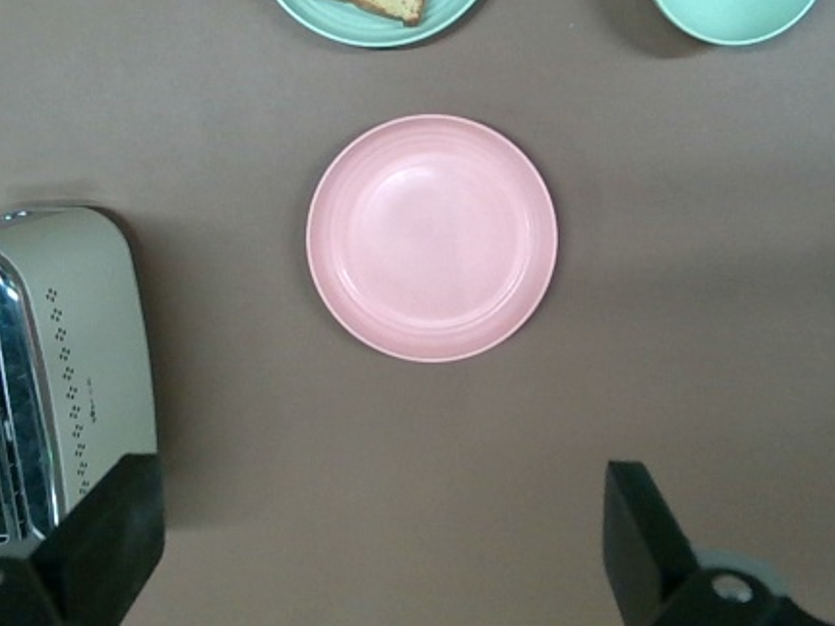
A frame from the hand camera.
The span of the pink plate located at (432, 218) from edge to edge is 201 mm.
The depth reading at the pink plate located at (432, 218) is 618 mm.
